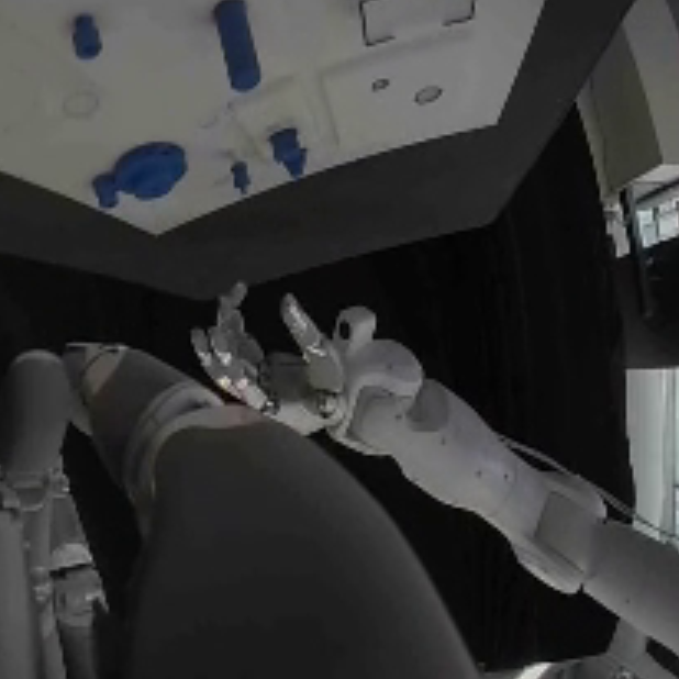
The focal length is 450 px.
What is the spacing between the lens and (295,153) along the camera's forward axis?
0.37m

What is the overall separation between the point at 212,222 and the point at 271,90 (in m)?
0.24

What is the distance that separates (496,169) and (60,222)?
0.52 meters

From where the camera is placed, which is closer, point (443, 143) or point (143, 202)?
point (143, 202)

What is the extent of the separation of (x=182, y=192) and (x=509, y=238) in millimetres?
1396

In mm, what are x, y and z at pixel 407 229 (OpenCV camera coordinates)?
(117, -148, 778)

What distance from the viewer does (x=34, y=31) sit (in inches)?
6.38

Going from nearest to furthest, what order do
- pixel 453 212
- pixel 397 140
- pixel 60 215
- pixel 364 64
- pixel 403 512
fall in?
pixel 364 64
pixel 60 215
pixel 397 140
pixel 453 212
pixel 403 512

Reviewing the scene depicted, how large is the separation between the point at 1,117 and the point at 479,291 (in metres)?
1.60

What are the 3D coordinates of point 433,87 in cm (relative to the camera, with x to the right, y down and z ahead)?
(8.3, -15.8, 35.5)

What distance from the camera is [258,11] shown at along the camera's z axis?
0.22m

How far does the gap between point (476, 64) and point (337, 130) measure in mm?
123

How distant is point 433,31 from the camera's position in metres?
0.30

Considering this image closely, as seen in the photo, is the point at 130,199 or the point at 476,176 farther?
the point at 476,176

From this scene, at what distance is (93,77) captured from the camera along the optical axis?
0.21 m

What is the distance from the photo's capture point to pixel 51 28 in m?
0.17

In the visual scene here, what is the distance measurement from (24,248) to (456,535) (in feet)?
5.00

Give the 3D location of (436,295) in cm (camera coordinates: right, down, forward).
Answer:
(34.2, -12.9, 162.4)

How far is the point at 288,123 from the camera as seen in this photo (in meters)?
0.36

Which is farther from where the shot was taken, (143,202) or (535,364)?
(535,364)

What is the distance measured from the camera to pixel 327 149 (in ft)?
1.40

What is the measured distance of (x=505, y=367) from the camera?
1680 millimetres

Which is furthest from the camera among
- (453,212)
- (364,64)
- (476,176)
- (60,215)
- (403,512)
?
(403,512)
